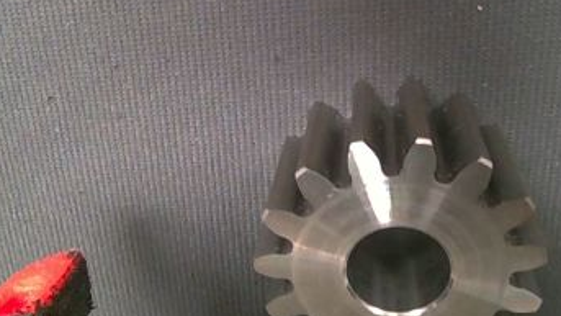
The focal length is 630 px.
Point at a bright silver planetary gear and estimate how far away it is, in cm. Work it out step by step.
Pixel: (354, 234)
Edge pixels: (267, 205), (545, 259)
Size in the image = √((545 − 267)² + (259 − 205)²) = 283 px
Physical size ≈ 3.9 cm
Depth = focal length × physical size ÷ size in the image = 630 × 3.9 ÷ 283 = 8.7 cm
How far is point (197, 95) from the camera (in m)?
0.108
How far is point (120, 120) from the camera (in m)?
0.111
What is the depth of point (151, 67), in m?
0.106
